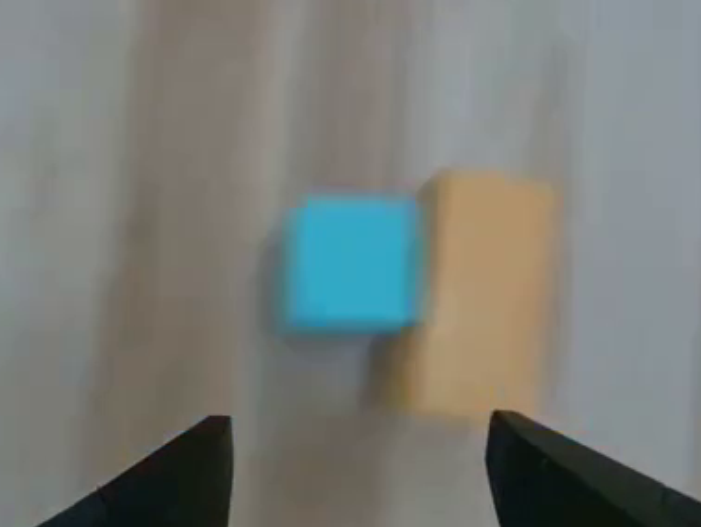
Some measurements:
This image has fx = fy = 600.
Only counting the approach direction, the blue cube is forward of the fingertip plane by 4.0 cm.
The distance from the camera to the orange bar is 14.2 cm.
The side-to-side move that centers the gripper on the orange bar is 2.9 cm right.
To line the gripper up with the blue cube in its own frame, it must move 2.3 cm up.
